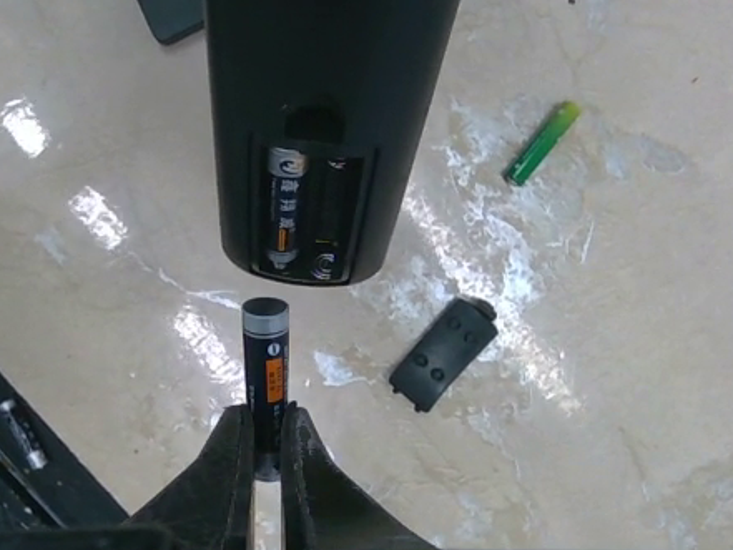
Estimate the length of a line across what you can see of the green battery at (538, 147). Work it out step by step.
Actual size ≈ 4.6 cm
Endpoints: (510, 184), (574, 103)
Apparent size = √((574 − 510)² + (184 − 103)²) = 103 px
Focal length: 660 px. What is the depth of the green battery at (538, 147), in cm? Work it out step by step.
Depth = focal length × actual size / apparent size = 660 × 4.6 / 103 = 29.5 cm
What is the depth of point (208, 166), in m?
0.325
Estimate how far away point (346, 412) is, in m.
0.344
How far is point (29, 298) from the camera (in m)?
0.343
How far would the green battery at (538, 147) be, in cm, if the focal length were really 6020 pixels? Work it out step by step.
Depth = focal length × actual size / apparent size = 6020 × 4.6 / 103 = 268.9 cm
